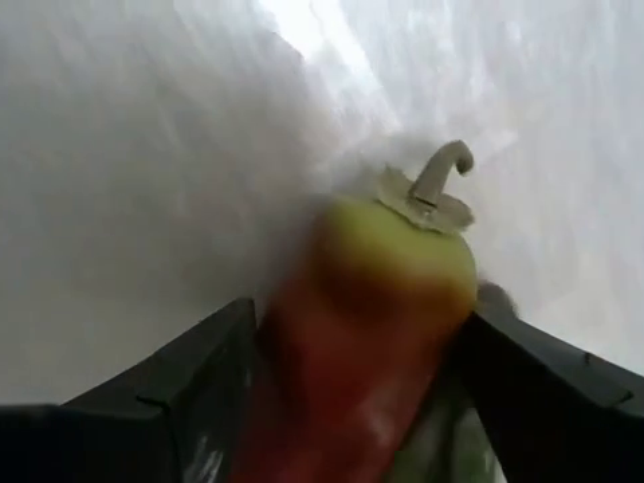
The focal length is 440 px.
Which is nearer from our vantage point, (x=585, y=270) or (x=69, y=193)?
(x=69, y=193)

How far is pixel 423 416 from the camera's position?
0.10 metres

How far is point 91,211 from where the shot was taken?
0.354ft

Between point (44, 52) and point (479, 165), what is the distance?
0.11 meters

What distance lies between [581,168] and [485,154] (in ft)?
0.11

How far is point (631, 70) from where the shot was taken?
0.410ft

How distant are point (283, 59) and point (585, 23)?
0.08 m

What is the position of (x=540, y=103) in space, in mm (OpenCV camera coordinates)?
(61, -39, 123)

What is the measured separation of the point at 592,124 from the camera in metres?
0.13

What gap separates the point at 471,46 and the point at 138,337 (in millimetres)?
120

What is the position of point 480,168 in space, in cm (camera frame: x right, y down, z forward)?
(4.5, -2.1, 12.5)

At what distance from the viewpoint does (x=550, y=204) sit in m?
0.13

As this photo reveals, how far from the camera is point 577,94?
12.4 cm

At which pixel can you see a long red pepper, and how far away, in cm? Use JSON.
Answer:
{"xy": [369, 309], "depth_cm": 8.7}

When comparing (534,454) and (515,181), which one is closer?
(534,454)

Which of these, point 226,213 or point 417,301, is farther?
point 226,213

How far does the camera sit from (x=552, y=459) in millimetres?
70

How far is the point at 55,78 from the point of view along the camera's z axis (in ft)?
0.32
